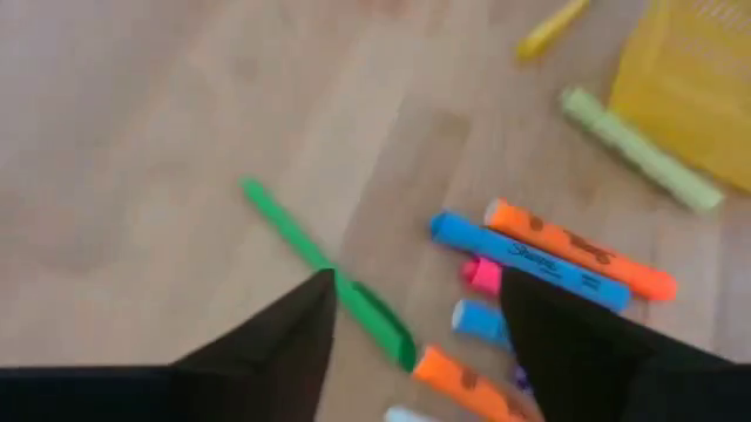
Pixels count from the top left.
Input: Measured horizontally, which side edge of the photo is a shorter distance from the pale yellow marker at [548, 29]: right or left?
(A) left
(B) right
Output: (B)
Input: If you push the pale yellow marker at [548, 29] sideways from its left side, as seen from the camera, does it move away from the gripper or toward the gripper?
(A) toward the gripper
(B) away from the gripper
Output: (B)
